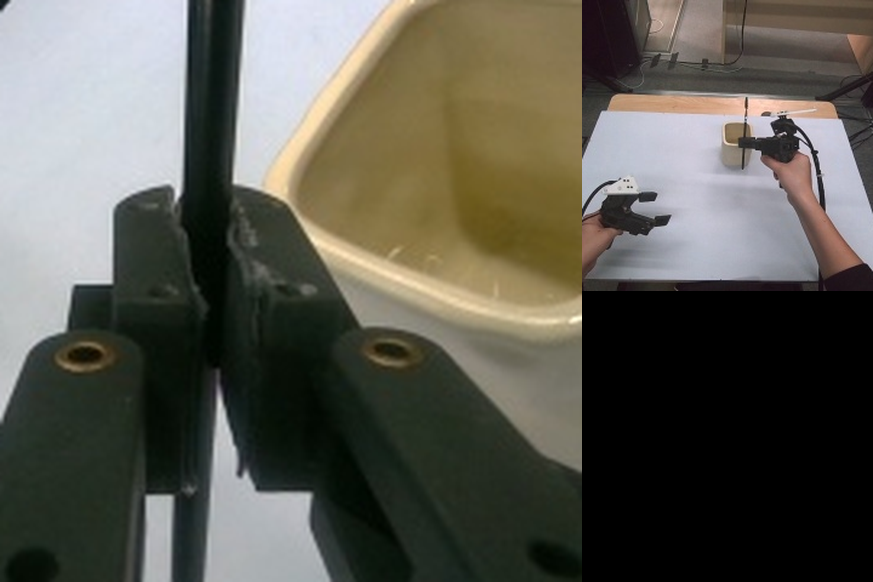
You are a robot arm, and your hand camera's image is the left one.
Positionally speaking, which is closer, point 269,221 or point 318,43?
point 269,221

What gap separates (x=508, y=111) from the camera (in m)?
0.202

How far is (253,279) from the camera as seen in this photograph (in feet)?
0.286

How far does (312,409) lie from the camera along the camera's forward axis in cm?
8.6

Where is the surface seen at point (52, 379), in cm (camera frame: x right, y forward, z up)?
(-2.4, 7.0, -0.9)

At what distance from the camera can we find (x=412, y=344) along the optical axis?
0.082 m

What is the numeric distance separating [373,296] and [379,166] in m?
0.061

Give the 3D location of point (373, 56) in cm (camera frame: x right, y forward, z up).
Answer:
(1.9, 17.6, 5.7)

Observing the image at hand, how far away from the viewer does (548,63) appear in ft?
0.596

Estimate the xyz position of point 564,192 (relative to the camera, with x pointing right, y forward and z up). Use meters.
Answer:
(0.076, 0.219, 0.028)

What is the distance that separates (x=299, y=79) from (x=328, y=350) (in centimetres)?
27.3

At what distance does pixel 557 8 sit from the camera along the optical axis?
0.166m

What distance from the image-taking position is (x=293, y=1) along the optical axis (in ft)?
1.188

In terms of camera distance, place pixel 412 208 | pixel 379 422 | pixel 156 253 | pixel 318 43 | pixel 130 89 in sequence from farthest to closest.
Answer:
pixel 130 89
pixel 318 43
pixel 412 208
pixel 156 253
pixel 379 422

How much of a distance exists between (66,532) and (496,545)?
0.032 metres

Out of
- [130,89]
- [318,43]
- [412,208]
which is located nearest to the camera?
[412,208]

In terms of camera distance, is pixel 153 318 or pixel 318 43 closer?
pixel 153 318

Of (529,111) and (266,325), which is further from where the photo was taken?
(529,111)

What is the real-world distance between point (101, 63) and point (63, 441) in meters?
0.384

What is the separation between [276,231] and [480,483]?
0.047 m

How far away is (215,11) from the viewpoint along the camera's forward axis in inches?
3.39

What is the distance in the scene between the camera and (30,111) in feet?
1.337

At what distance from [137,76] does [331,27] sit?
111 mm
